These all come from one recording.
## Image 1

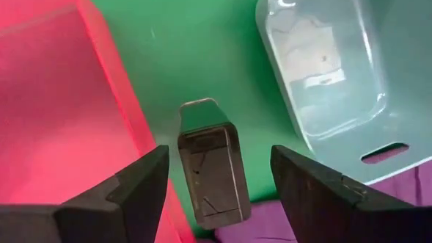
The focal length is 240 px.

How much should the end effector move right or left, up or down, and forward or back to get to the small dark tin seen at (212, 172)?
left: 0.1 inches, down: 0.5 inches, forward: 0.2 inches
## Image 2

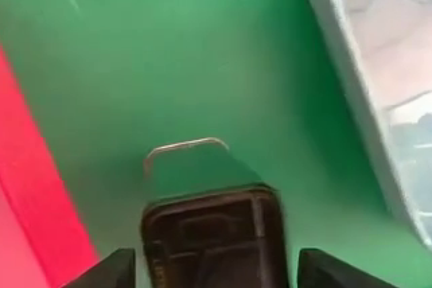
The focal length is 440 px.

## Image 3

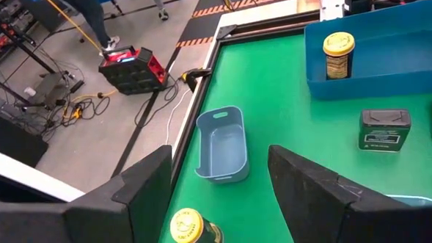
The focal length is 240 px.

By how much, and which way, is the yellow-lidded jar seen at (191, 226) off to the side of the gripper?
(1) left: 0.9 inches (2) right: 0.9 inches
1
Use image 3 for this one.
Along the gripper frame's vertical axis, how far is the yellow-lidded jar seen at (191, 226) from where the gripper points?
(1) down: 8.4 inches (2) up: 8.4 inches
1
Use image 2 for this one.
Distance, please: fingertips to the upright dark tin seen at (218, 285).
0.2 inches
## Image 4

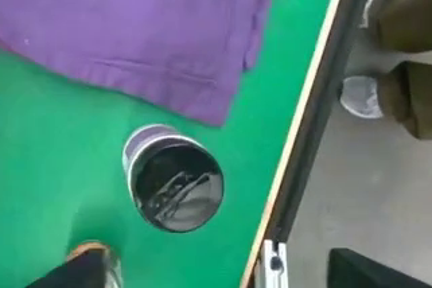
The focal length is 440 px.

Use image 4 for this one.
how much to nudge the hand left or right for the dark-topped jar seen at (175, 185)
left: 0.5 inches
